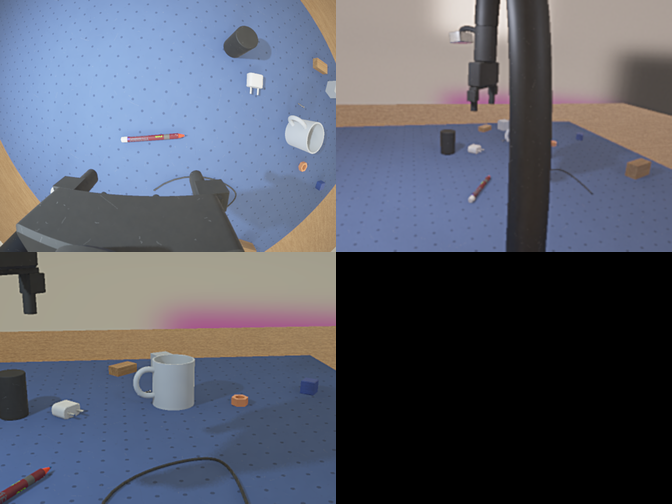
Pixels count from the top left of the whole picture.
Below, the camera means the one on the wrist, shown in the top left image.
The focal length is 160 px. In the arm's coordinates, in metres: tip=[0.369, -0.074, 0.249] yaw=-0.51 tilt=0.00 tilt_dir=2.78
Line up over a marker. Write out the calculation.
Marker: pixel (151, 137)
Spot straight below the gripper: (155, 135)
Error right in the picture: about -0.007 m
Error up in the picture: about -0.003 m
Picture right, in the arm's axes = (cos(yaw), sin(yaw)) = (cos(-0.51), sin(-0.51)) = (0.873, -0.488)
Picture up, in the arm's axes = (-sin(yaw), cos(yaw)) = (0.488, 0.873)
Move = error right * picture right + error up * picture up = -0.007 * (0.873, -0.488) + (-0.003) * (0.488, 0.873) = (-0.008, 0.001) m
New position = tip + move = (0.369, -0.074) + (-0.008, 0.001) = (0.361, -0.073) m
Distance to move = sqrt((-0.008)^2 + 0.001^2) = 0.008 m
Lined up before moving (within 0.02 m)? 0.008 < 0.02, so yes
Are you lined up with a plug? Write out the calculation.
Plug: pixel (255, 81)
Spot straight below the gripper: (155, 135)
Error right in the picture: about 0.212 m
Error up in the picture: about 0.116 m
Picture right, in the arm's axes = (cos(yaw), sin(yaw)) = (cos(-0.51), sin(-0.51)) = (0.873, -0.488)
Picture up, in the arm's axes = (-sin(yaw), cos(yaw)) = (0.488, 0.873)
Move = error right * picture right + error up * picture up = 0.212 * (0.873, -0.488) + 0.116 * (0.488, 0.873) = (0.242, -0.002) m
New position = tip + move = (0.369, -0.074) + (0.242, -0.002) = (0.611, -0.076) m
Distance to move = sqrt(0.242^2 + (-0.002)^2) = 0.242 m
Lined up (within 0.02 m)? 0.242 >= 0.02, so no
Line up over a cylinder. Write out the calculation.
Cylinder: pixel (240, 42)
Spot straight below the gripper: (155, 135)
Error right in the picture: about 0.157 m
Error up in the picture: about 0.181 m
Picture right, in the arm's axes = (cos(yaw), sin(yaw)) = (cos(-0.51), sin(-0.51)) = (0.873, -0.488)
Picture up, in the arm's axes = (-sin(yaw), cos(yaw)) = (0.488, 0.873)
Move = error right * picture right + error up * picture up = 0.157 * (0.873, -0.488) + 0.181 * (0.488, 0.873) = (0.225, 0.081) m
New position = tip + move = (0.369, -0.074) + (0.225, 0.081) = (0.594, 0.007) m
Distance to move = sqrt(0.225^2 + 0.081^2) = 0.239 m
Lined up before moving (within 0.02 m)? 0.239 >= 0.02, so no
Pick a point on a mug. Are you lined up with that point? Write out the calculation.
Mug: pixel (301, 133)
Spot straight below the gripper: (155, 135)
Error right in the picture: about 0.329 m
Error up in the picture: about 0.009 m
Picture right, in the arm's axes = (cos(yaw), sin(yaw)) = (cos(-0.51), sin(-0.51)) = (0.873, -0.488)
Picture up, in the arm's axes = (-sin(yaw), cos(yaw)) = (0.488, 0.873)
Move = error right * picture right + error up * picture up = 0.329 * (0.873, -0.488) + 0.009 * (0.488, 0.873) = (0.292, -0.153) m
New position = tip + move = (0.369, -0.074) + (0.292, -0.153) = (0.661, -0.227) m
Distance to move = sqrt(0.292^2 + (-0.153)^2) = 0.330 m
Lined up (within 0.02 m)? 0.330 >= 0.02, so no
